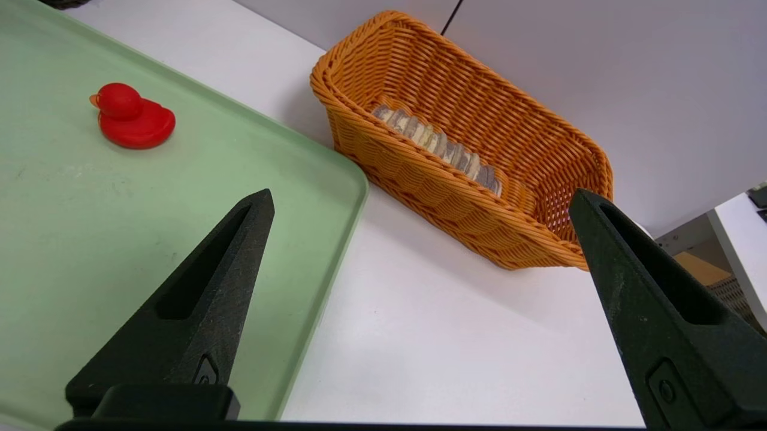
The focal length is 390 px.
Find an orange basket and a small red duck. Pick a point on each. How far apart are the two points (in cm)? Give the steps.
Orange basket: pixel (395, 64), depth: about 43.3 cm
Small red duck: pixel (136, 123), depth: about 28.6 cm
Gap across the image: about 22.0 cm
Depth gap = 43.3 - 28.6 = 14.7 cm
Distance = sqrt(gap across the image^2 + depth gap^2) = sqrt(22.0^2 + 14.7^2) = 26.5 cm
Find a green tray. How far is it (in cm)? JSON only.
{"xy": [110, 208], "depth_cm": 26.6}
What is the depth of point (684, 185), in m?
0.487
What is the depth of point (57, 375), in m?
0.209
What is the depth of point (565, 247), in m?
0.305
